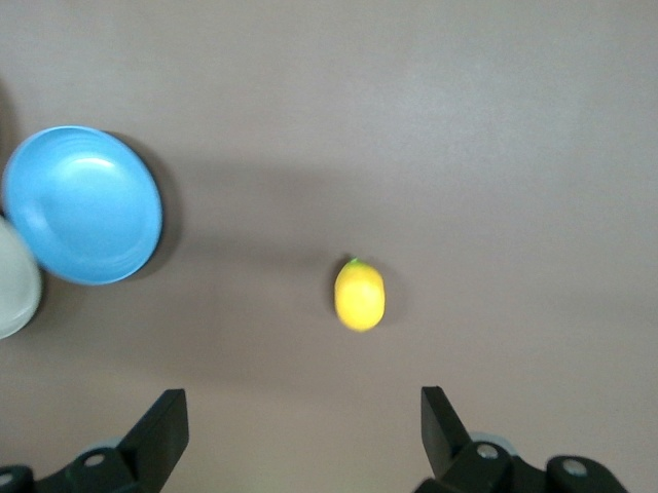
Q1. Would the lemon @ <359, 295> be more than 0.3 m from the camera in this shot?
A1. yes

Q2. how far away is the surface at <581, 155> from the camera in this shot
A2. about 45.0 cm

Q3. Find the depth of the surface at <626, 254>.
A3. about 47.5 cm

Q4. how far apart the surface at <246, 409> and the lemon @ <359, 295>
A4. about 26.9 cm

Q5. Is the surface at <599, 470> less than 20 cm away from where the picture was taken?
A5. yes

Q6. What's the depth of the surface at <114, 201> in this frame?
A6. about 50.4 cm

